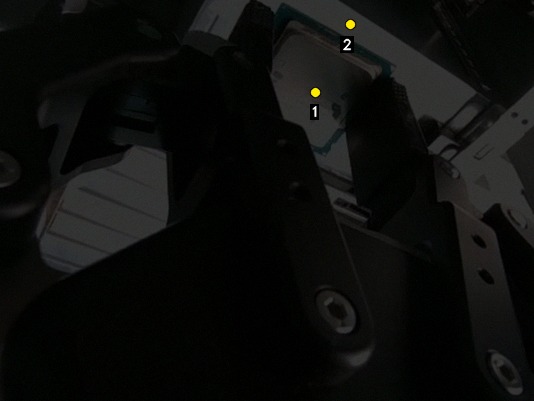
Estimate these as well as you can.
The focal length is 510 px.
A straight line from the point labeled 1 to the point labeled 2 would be 0.08m long.
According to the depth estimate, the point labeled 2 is 0.21m from the camera.
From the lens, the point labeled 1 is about 0.15m away.
